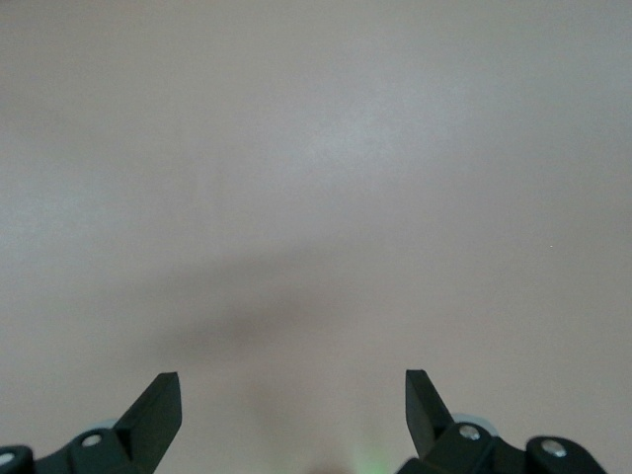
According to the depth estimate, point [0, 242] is 0.643 metres from the camera.
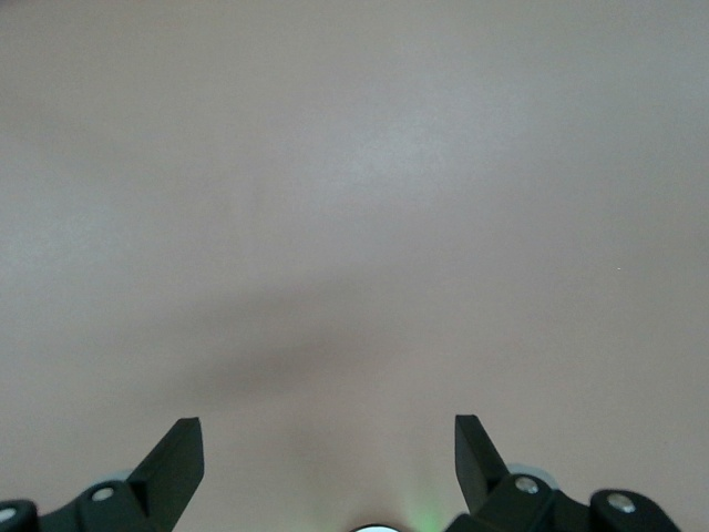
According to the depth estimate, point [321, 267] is 0.665 metres from the camera.
